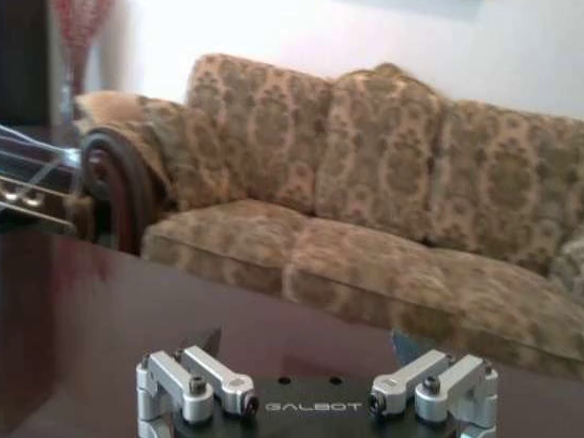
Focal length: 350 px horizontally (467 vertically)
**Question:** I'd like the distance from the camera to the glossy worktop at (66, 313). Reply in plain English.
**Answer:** Roughly 0.63 m.

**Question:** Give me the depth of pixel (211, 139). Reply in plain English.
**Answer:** 1.63 m or so.

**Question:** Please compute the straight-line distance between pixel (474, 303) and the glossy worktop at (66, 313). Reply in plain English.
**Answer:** That's roughly 1.14 m.

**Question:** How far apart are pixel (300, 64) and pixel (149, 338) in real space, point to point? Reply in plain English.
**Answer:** Roughly 1.66 m in a straight line.

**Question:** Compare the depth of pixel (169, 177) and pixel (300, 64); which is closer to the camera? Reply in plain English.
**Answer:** Pixel (169, 177) is the nearer one.

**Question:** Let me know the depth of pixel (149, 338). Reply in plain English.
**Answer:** About 0.62 m from the camera.

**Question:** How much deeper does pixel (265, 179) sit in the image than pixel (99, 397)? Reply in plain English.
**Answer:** Something like 1.29 m.

